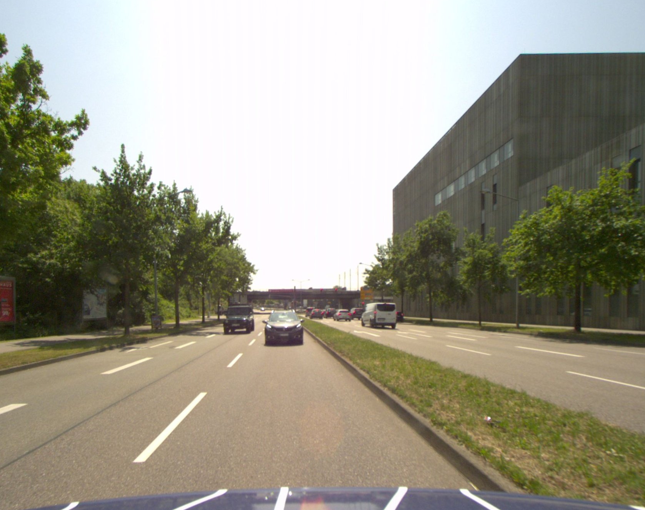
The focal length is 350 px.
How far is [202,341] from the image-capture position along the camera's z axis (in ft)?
58.2

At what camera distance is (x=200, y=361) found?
10.9m

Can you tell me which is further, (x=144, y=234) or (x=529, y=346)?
(x=144, y=234)

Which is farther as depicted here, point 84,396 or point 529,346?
point 529,346

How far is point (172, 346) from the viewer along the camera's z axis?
15.4 meters

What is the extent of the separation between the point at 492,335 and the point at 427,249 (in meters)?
16.7

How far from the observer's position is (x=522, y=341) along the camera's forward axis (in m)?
18.7

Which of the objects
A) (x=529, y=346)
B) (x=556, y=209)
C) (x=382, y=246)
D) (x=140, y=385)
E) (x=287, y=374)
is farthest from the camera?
(x=382, y=246)

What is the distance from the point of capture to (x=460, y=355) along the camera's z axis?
1201 centimetres

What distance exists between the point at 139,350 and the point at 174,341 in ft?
13.4

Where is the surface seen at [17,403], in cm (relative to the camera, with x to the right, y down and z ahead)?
(-588, 280, 574)

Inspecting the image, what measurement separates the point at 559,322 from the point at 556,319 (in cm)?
36

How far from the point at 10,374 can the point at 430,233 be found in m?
37.7

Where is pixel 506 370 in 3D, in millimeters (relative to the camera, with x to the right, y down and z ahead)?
(4670, 3016, 9239)

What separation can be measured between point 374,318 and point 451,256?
666 inches

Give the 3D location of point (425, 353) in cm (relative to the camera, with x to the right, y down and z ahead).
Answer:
(349, 346, 1222)

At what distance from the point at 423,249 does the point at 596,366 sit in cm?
2952

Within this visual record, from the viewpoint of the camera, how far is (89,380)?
25.9 ft

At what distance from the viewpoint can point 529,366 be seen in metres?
10.1

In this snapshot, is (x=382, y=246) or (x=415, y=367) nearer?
(x=415, y=367)

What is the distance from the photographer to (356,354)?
33.9 feet

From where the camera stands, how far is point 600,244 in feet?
64.8

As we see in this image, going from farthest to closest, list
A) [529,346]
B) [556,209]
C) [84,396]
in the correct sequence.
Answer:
[556,209] > [529,346] > [84,396]
